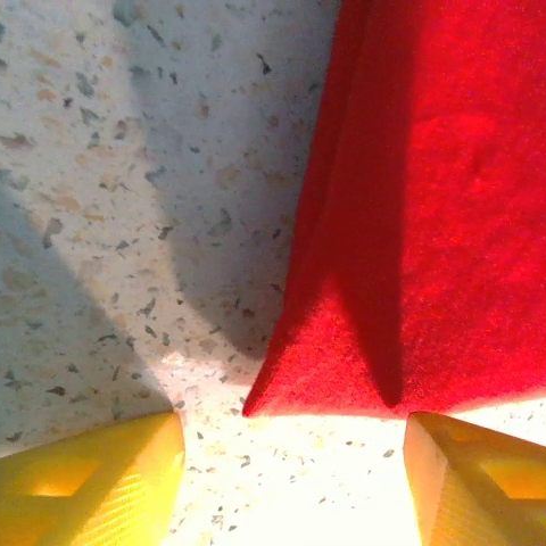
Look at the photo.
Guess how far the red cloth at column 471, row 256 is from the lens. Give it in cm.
10
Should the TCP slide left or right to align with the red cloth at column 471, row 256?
right
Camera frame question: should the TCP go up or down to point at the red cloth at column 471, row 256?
up
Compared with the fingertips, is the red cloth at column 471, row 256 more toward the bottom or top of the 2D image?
top
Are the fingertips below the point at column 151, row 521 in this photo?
no
